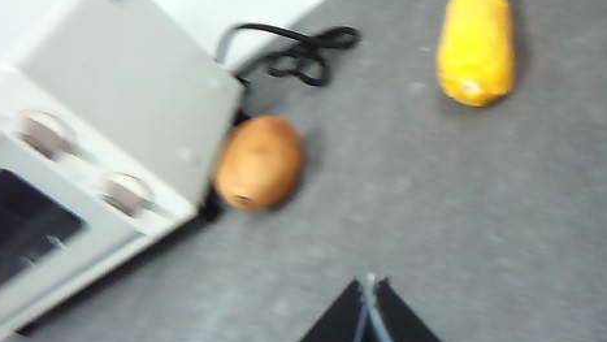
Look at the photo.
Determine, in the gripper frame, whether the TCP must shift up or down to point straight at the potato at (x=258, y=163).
down
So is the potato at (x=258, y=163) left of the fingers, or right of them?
left
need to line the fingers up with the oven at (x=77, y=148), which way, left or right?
left
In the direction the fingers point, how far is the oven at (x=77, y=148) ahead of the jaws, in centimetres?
~33.2 centimetres
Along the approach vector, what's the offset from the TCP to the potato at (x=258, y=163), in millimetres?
~313 millimetres
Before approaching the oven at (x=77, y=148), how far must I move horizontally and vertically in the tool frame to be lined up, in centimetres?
left by 23.5 centimetres; down by 7.4 centimetres
